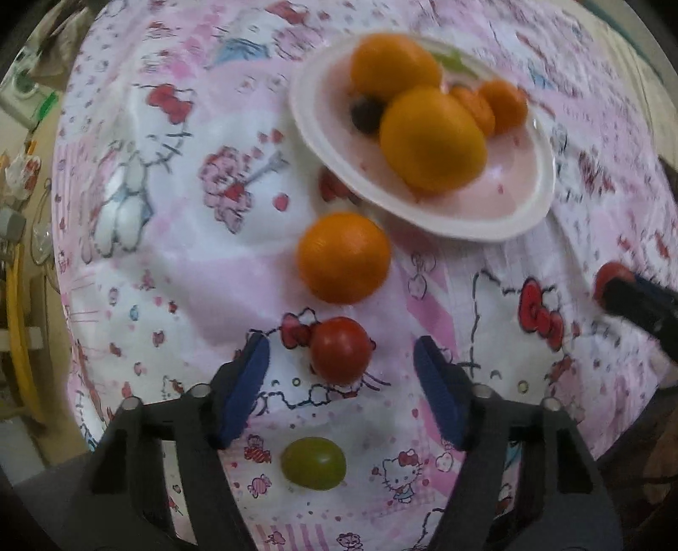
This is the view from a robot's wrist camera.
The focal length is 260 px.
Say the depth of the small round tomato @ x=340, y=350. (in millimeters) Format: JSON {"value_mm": 113}
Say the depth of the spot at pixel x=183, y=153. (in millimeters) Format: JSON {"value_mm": 126}
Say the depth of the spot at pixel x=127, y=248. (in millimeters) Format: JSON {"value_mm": 107}
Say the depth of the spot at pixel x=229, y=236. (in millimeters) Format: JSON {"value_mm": 127}
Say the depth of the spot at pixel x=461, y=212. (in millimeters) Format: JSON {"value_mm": 141}
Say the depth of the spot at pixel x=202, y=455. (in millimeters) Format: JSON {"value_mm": 48}
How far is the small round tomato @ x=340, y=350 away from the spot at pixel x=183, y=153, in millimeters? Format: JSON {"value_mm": 144}
